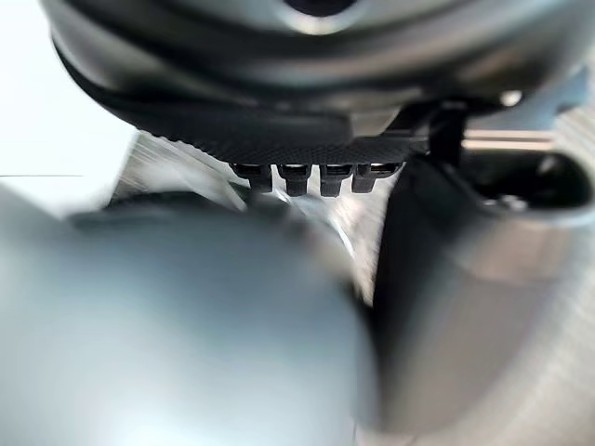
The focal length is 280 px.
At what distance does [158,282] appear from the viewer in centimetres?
8.1

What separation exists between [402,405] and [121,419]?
62 mm

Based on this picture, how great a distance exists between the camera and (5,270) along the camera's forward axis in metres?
0.08

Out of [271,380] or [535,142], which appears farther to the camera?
[271,380]

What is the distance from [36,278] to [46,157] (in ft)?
1.46

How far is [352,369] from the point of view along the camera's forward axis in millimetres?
62

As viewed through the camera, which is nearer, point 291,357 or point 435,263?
point 435,263

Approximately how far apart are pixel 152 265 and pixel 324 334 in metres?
0.06

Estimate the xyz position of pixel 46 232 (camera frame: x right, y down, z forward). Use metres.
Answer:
(-0.082, -0.001, 0.085)

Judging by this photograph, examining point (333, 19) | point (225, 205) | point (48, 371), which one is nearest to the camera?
point (333, 19)

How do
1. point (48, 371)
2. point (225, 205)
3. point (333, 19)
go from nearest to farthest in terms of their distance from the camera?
1. point (333, 19)
2. point (48, 371)
3. point (225, 205)

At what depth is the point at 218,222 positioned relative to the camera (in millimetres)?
96

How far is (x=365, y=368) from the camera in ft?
0.21

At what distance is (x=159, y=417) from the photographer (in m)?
0.06

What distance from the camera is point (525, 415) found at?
0.69m

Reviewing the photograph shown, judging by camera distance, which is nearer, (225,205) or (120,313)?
(120,313)

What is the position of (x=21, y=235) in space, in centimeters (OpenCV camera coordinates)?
(-8.9, 0.0, 8.4)

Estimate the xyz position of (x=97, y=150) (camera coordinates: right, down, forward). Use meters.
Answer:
(-0.359, -0.144, 0.464)

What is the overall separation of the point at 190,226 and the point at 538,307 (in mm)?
92

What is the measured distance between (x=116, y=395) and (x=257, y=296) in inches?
1.52

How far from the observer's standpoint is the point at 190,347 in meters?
0.07

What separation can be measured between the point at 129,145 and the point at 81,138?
106 millimetres

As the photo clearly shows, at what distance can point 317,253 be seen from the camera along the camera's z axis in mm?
96
